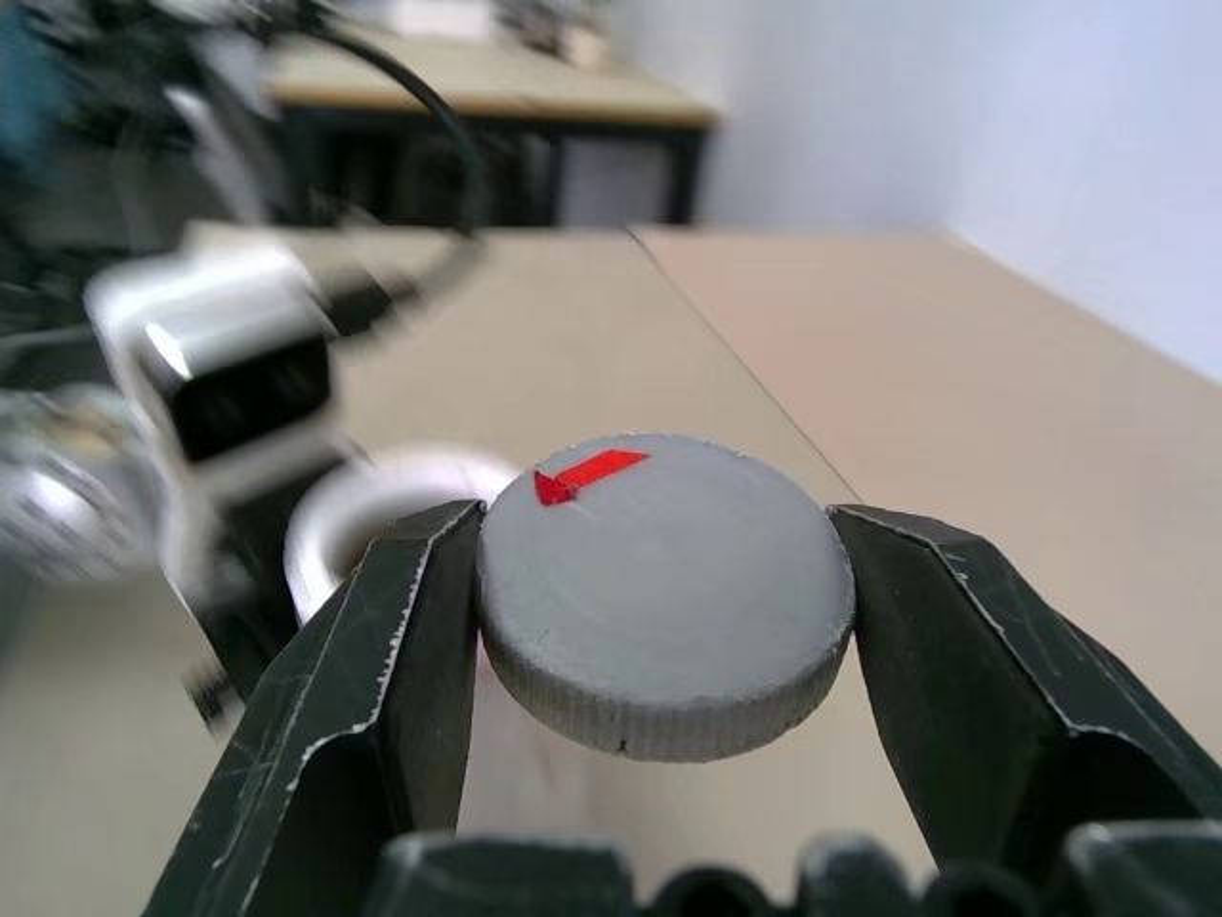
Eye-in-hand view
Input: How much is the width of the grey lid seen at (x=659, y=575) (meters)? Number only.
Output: 0.045
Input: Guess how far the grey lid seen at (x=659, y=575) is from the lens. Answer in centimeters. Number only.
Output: 9.3
